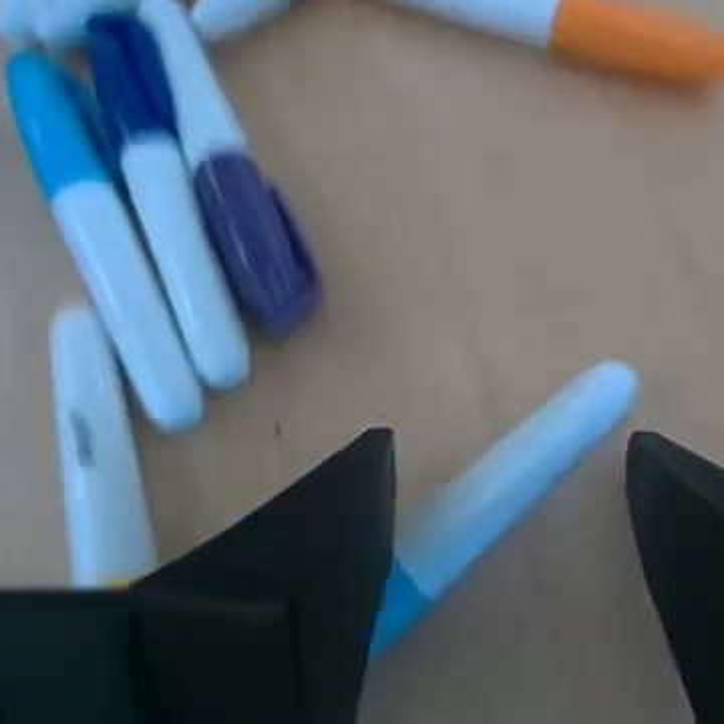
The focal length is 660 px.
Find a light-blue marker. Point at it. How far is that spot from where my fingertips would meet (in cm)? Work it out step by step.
Where the fingertips would meet: at (511, 472), depth ≈ 10.9 cm
Light-blue marker: at (491, 493), depth ≈ 10.2 cm
Ahead = object depth − fingertip depth = 10.2 − 10.9 = -0.7 cm
Right of the fingertips ≈ -0.4 cm
Down from the fingertips ≈ 0.2 cm
Total distance = √(ahead² + right² + down²) = √((-0.7)² + (-0.4)² + 0.2²) = 0.8 cm
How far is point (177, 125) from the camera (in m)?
0.126
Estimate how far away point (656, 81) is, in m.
0.139
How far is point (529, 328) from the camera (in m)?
0.121
